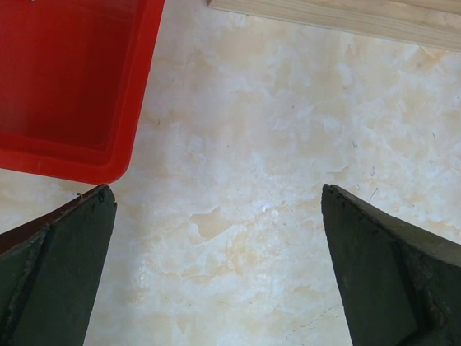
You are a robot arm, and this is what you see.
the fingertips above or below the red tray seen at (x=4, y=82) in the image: below
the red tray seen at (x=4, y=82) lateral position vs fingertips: 18.2 centimeters left
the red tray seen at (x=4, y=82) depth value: 30.2 centimeters
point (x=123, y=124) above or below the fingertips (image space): above
